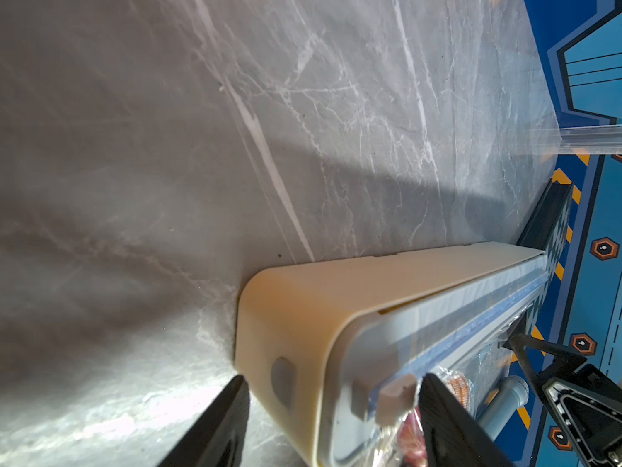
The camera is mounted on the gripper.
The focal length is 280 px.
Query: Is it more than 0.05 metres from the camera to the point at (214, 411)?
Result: Yep.
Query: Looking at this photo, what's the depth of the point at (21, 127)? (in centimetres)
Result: Estimated at 7.8 centimetres.
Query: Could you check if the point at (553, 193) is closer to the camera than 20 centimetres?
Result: Nope.
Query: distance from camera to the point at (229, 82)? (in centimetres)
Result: The depth is 10.7 centimetres.
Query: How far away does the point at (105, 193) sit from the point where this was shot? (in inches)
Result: The point at (105, 193) sits about 3.6 inches away.
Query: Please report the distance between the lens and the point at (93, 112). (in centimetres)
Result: About 8.6 centimetres.
